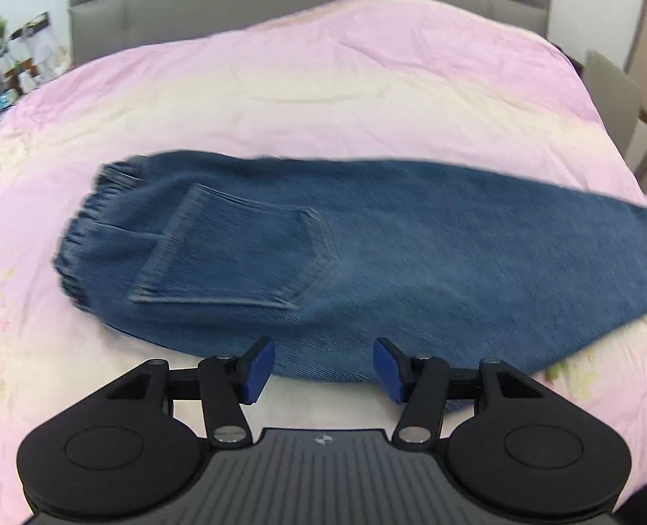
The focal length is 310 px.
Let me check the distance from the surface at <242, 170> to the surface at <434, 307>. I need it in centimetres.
Around 23.7 centimetres.

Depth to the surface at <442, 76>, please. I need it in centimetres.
Around 60.6 centimetres.

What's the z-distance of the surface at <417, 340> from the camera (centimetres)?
22.7 centimetres or so.

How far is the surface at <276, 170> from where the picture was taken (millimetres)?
Its depth is about 330 millimetres.

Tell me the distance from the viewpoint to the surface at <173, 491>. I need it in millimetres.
Looks like 39 millimetres.

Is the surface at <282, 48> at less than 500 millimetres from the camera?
No

